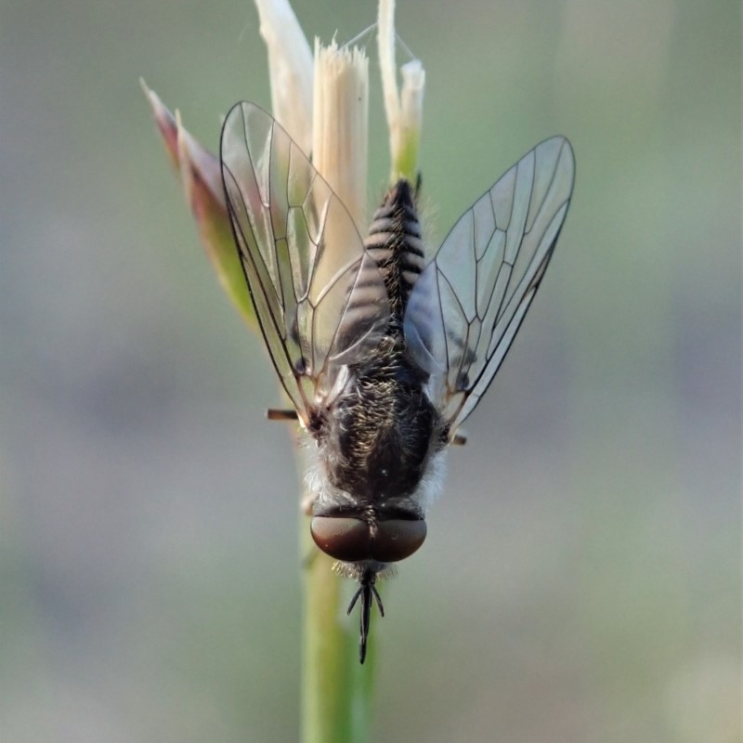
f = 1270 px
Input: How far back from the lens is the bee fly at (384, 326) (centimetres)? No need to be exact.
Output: Depth: 3 cm.
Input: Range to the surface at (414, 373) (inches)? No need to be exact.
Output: Estimated at 1 in.
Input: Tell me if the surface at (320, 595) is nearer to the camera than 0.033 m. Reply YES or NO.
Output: YES
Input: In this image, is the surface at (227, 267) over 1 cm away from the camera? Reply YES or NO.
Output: YES
